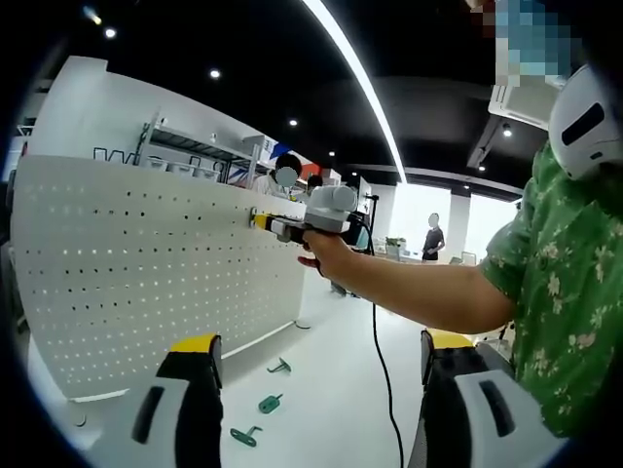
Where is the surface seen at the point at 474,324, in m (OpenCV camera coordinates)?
(0.217, 0.117, 0.206)

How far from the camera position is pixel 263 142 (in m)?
2.726

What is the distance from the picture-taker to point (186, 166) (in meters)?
1.744

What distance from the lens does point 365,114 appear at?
285.7 centimetres

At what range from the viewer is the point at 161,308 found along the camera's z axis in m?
0.247

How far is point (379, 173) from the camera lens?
230.56 inches

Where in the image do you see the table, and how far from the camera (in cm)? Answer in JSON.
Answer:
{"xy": [331, 409], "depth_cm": 28.4}

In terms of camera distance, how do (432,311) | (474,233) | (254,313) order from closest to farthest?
(432,311) < (254,313) < (474,233)

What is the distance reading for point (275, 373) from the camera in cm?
37.1

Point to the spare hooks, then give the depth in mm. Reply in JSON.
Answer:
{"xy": [270, 402], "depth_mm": 275}

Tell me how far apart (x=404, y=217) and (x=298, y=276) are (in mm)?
5697

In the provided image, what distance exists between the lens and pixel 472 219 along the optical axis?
4.663 metres

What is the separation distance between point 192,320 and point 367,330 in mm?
547

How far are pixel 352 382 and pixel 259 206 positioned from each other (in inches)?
17.25

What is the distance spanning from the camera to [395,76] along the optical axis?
1763mm

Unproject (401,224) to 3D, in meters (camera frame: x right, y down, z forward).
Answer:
(2.419, -0.428, 5.650)

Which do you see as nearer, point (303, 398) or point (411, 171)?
point (303, 398)

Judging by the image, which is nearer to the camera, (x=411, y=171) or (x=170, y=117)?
(x=170, y=117)

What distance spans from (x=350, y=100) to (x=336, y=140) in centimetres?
158.5
